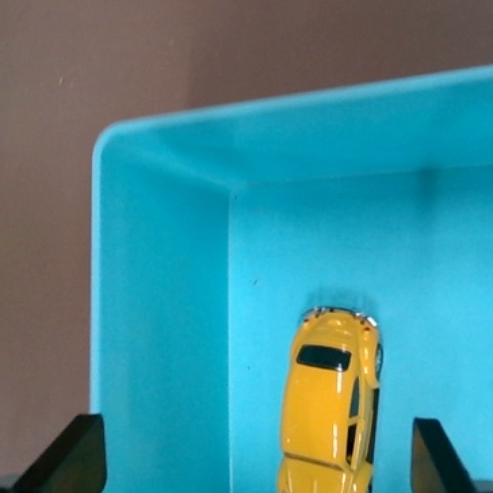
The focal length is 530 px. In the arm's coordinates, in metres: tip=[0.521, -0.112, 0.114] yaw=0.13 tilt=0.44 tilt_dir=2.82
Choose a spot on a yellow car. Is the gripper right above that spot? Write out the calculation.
Yellow car: at (331, 389)
Spot straight below the gripper: (347, 378)
Offset right in the picture ≈ -0.009 m
Offset up in the picture ≈ -0.005 m
Picture right, in the arm's axes = (cos(yaw), sin(yaw)) = (cos(0.13), sin(0.13)) = (0.992, 0.130)
Picture up, in the arm's axes = (-sin(yaw), cos(yaw)) = (-0.130, 0.992)
Move = offset right × picture right + offset up × picture up = -0.009 × (0.992, 0.130) + (-0.005) × (-0.130, 0.992) = (-0.008, -0.006) m
Target = tip + move = (0.521, -0.112) + (-0.008, -0.006) = (0.513, -0.118) m
Distance to move = √((-0.008)² + (-0.006)²) = 0.010 m
Lined up (within 0.02 m)? 0.010 < 0.02, so yes
